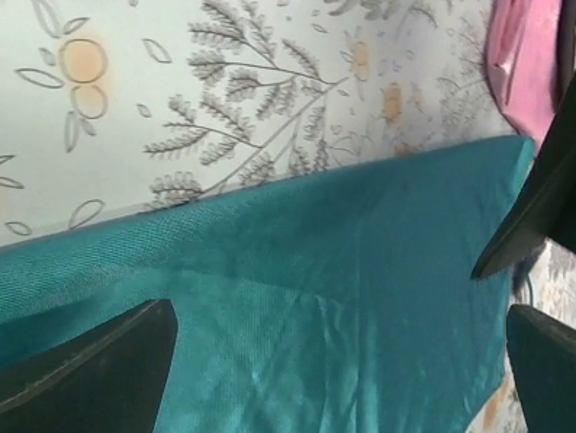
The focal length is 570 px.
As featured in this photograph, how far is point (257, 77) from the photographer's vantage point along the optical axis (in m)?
0.205

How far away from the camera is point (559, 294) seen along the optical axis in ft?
2.302

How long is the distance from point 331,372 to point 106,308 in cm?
13.1

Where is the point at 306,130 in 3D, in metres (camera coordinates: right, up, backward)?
(0.008, 0.034, -0.231)

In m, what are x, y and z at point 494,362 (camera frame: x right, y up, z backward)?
(0.181, -0.128, -0.478)

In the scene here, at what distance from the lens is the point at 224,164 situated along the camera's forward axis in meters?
0.196

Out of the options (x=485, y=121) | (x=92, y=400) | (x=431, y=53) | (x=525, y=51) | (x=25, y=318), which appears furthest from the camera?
(x=525, y=51)

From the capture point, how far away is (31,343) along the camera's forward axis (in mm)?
146

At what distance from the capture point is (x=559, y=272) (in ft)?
2.246

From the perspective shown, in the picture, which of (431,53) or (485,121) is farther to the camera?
(485,121)

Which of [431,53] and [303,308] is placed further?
[431,53]

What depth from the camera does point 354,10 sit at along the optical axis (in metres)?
0.250

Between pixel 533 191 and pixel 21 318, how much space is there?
19.8cm

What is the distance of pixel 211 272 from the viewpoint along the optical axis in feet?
0.637

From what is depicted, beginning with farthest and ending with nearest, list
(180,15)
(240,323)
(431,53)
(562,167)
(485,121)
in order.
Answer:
(485,121), (431,53), (562,167), (240,323), (180,15)

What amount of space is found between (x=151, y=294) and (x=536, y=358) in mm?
111

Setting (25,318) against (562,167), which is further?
(562,167)

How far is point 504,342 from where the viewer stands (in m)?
0.495

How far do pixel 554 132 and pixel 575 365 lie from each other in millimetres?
170

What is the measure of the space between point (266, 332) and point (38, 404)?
0.138 meters

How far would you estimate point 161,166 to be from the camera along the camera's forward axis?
17.5cm

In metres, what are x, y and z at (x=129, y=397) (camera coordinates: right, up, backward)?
(-0.033, -0.038, -0.121)

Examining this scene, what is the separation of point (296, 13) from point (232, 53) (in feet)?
0.128
